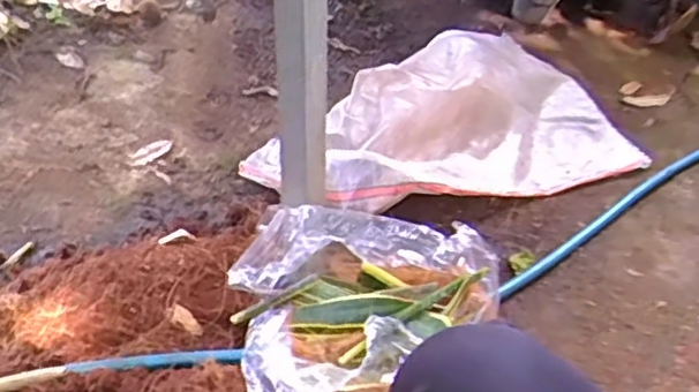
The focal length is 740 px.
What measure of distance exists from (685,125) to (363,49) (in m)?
0.728

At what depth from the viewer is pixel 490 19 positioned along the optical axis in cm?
188.5

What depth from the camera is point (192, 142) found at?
1363 millimetres

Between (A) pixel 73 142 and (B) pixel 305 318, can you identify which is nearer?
(B) pixel 305 318

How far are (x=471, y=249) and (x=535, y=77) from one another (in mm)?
774

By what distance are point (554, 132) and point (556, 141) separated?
0.029 meters

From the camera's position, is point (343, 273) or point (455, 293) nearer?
point (455, 293)

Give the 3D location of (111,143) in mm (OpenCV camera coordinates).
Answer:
(-431, -95, 1337)

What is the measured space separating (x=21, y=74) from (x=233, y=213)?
1.994 feet

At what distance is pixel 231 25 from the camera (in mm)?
1706

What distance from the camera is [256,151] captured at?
4.423ft

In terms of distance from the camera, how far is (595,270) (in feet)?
3.979

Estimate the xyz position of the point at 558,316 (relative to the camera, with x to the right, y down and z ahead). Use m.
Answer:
(0.318, 0.183, 1.121)

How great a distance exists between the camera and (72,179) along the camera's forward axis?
4.086 ft

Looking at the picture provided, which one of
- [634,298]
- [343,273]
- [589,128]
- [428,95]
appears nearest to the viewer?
[343,273]

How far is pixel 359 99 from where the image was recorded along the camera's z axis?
1.282 metres

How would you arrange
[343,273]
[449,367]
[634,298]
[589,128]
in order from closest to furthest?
1. [449,367]
2. [343,273]
3. [634,298]
4. [589,128]

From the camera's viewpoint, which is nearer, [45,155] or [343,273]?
[343,273]

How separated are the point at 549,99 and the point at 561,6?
19.22 inches

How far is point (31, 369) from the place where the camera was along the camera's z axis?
88.9 cm

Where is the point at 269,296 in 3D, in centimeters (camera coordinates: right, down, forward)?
(-11.0, 13.8, 101.2)

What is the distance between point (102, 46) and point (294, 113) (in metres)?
0.849

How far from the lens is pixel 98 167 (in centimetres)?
127.4
